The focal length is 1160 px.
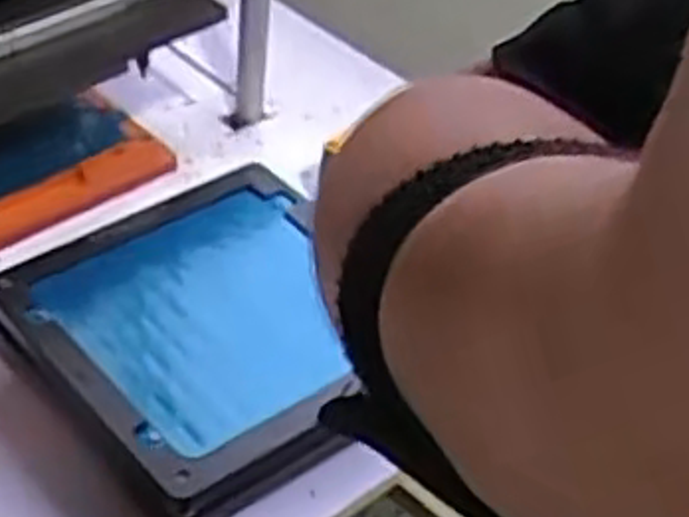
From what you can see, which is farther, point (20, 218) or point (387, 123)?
point (20, 218)

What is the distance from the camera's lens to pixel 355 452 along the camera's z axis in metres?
0.727

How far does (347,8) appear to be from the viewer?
1.220m

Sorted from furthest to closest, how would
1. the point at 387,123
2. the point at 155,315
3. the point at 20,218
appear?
the point at 20,218
the point at 155,315
the point at 387,123

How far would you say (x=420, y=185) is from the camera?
23.5 centimetres

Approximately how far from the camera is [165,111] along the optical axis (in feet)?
3.273

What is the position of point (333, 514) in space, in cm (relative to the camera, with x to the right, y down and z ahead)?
(-0.7, 15.4, 69.8)

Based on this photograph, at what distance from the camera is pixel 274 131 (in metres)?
0.998

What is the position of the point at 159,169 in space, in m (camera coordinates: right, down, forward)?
(-0.147, -0.071, 0.920)

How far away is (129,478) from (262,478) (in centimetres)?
9.3

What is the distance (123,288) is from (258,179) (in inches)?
5.82

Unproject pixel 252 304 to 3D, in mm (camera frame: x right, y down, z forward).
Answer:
(-60, 29, 755)

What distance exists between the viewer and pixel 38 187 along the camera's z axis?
85.2 cm

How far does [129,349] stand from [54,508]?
0.352 ft

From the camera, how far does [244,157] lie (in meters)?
0.972

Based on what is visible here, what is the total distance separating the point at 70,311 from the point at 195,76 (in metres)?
0.347

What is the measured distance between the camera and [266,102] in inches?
39.63

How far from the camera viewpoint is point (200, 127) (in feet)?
3.250

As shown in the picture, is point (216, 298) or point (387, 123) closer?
point (387, 123)

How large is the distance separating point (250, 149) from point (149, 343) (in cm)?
30.0

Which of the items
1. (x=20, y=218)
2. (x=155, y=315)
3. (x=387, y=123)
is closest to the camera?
(x=387, y=123)

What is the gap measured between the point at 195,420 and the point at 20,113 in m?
0.281
